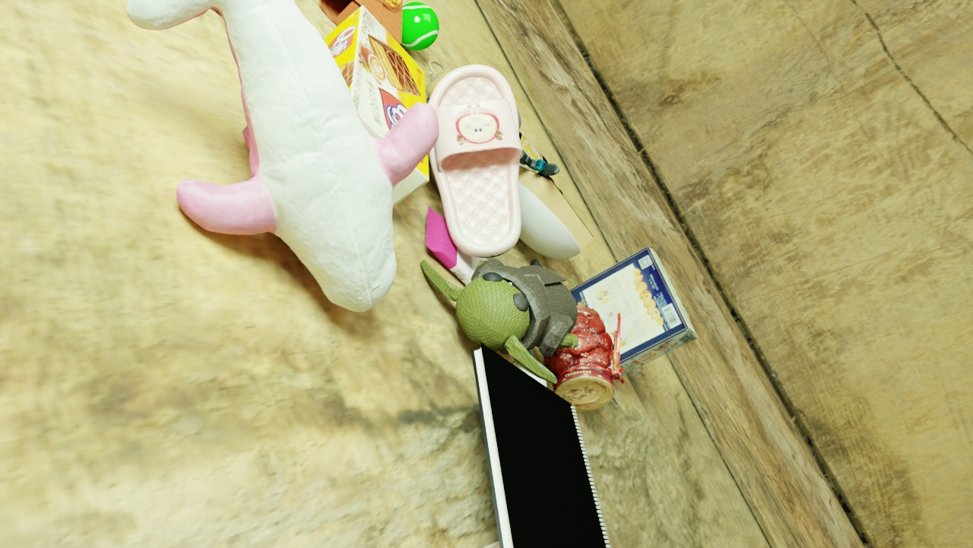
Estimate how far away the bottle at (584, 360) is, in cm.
83.2
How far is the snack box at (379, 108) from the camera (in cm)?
72.9
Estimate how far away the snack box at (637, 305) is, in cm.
99.2
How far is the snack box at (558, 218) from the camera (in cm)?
103.0
